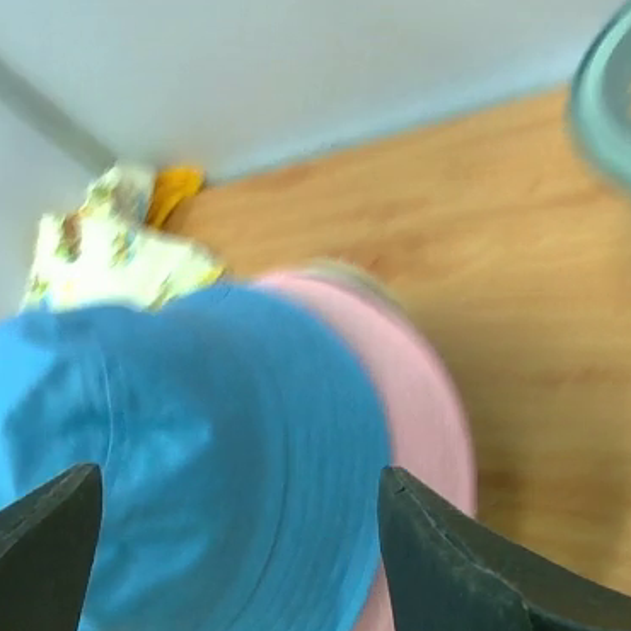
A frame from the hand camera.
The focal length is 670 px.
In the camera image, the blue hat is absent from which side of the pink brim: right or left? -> Right.
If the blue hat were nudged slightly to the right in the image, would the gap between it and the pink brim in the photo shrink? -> Yes.
